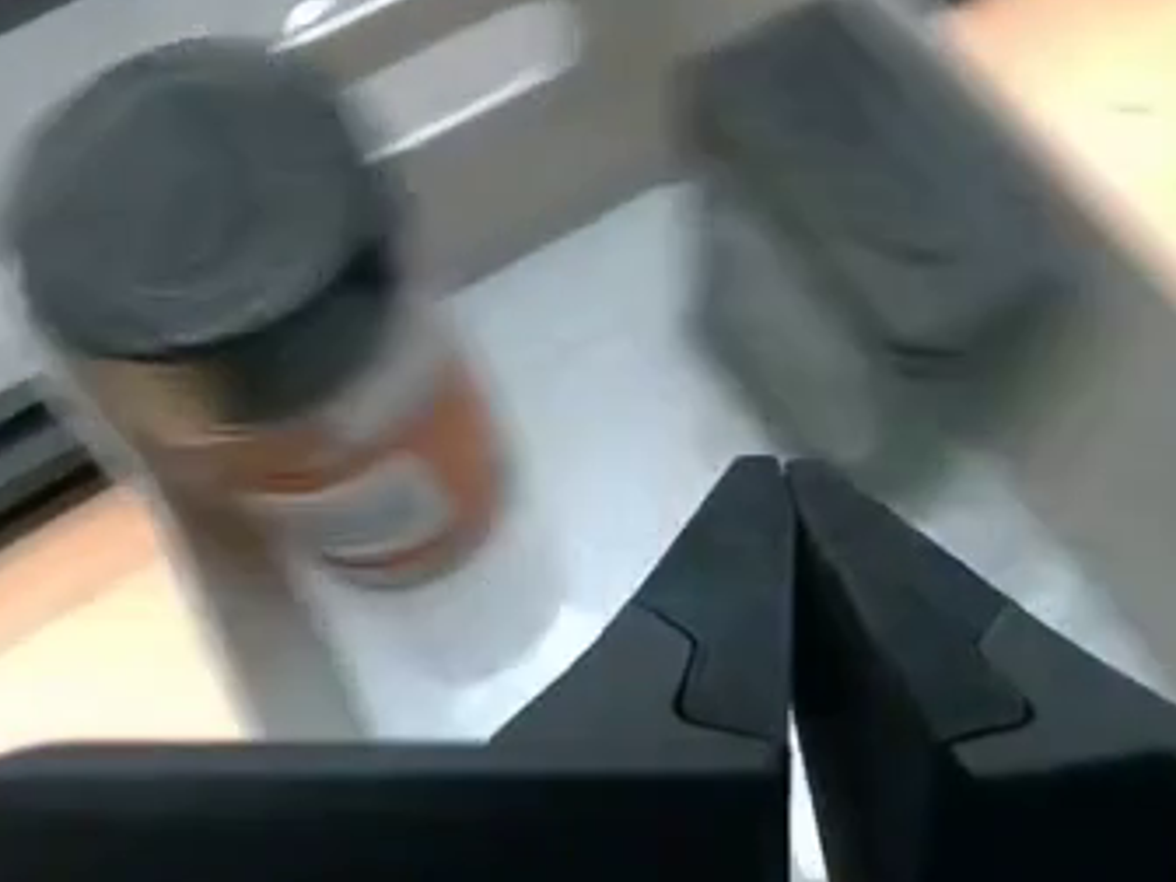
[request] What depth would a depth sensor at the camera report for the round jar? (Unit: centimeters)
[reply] 12.2 cm
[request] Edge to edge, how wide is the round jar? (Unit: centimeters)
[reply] 4.1 cm
